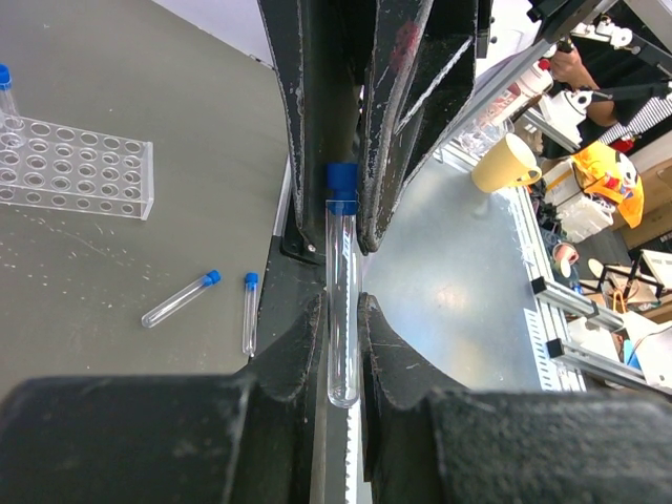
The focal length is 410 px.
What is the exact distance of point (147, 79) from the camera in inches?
19.97

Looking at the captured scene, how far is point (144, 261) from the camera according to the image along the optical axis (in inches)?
15.54

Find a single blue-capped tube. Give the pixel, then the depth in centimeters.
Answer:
[341,306], 14.1 centimeters

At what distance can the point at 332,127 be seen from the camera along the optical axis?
138 millimetres

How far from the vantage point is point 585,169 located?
2714 mm

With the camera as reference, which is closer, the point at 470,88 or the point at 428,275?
the point at 470,88

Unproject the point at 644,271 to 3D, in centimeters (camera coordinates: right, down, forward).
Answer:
(210.0, 13.1, 281.3)

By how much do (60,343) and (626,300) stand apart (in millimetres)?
3140

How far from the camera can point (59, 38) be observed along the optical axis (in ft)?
1.523

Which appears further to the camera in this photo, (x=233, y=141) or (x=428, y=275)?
(x=428, y=275)

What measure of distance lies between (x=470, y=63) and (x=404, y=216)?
0.516 meters

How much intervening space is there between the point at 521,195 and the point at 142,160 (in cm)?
82.4

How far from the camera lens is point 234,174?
51.1 cm

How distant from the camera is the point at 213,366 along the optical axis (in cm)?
38.3

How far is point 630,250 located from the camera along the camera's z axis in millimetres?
3805

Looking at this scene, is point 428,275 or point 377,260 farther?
point 428,275

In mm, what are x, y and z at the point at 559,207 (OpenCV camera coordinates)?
(1519, -315, 2843)

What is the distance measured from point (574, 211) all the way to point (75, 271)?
3035 millimetres
